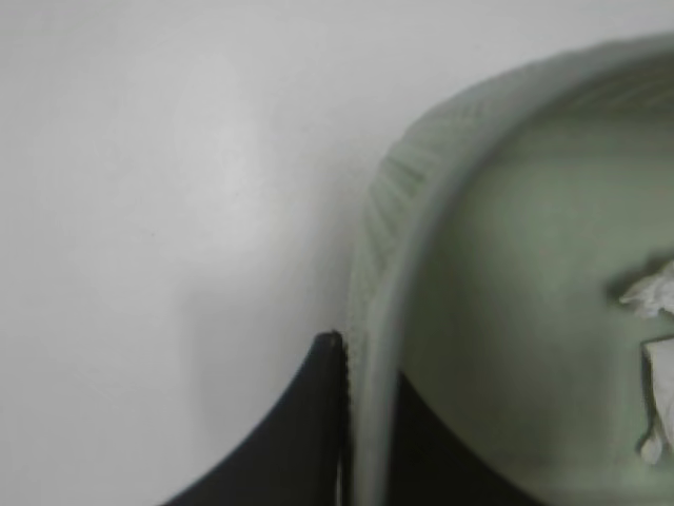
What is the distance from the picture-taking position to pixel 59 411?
0.227 metres

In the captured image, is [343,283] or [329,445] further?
[343,283]

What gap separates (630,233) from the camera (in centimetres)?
18.8

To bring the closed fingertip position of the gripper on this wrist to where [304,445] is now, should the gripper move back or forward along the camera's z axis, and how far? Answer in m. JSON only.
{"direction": "back", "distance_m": 0.046}

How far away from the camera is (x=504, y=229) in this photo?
0.596 ft

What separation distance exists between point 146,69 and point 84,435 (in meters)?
0.160

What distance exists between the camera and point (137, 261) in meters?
0.223

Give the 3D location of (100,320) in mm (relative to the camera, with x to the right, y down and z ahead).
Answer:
(-102, 37, 224)

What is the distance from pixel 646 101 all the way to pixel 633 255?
55 mm

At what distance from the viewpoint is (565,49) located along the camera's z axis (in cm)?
22.6

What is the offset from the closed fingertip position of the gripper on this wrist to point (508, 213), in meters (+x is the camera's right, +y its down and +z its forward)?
(0.057, -0.040, 0.061)

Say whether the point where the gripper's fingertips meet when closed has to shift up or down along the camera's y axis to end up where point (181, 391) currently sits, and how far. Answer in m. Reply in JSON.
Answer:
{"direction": "down", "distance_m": 0.037}

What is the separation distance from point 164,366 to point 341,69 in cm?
15.0

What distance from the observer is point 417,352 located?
0.181m

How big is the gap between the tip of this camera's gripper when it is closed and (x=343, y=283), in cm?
11.1

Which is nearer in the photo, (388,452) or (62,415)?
(388,452)

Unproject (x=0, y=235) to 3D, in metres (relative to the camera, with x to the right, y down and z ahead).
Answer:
(-0.139, 0.000, 0.216)

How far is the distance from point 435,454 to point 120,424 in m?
0.199

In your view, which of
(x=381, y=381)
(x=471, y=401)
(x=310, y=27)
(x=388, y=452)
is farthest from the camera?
(x=310, y=27)

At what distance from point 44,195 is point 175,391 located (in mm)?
100

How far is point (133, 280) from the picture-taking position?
223 millimetres

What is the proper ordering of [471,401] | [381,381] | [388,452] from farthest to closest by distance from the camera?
[471,401], [381,381], [388,452]

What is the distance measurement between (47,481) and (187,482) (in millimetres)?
61

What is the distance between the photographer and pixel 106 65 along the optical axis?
8.35 inches

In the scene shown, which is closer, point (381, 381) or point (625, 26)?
point (381, 381)

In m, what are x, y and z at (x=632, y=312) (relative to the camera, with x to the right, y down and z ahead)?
(0.108, 0.028, 0.191)

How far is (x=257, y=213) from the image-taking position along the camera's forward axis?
225mm
